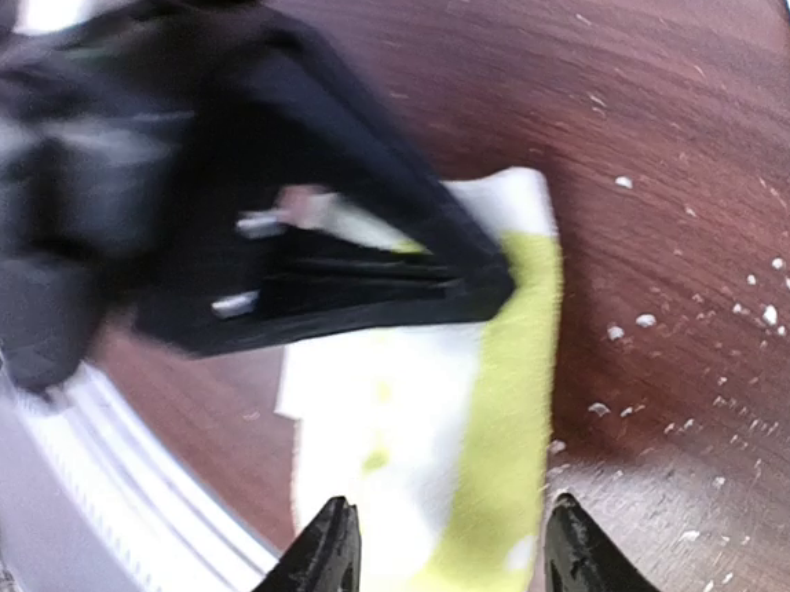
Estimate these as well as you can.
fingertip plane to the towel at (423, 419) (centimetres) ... 2.5
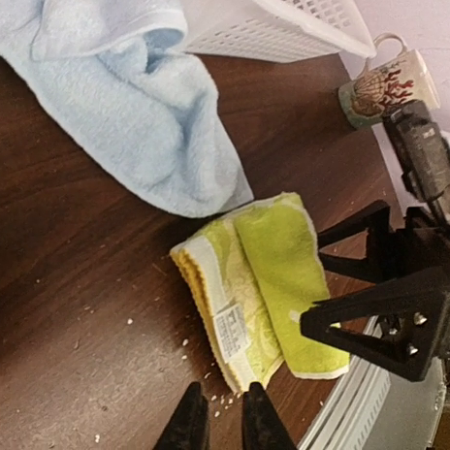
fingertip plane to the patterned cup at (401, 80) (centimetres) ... 35.5
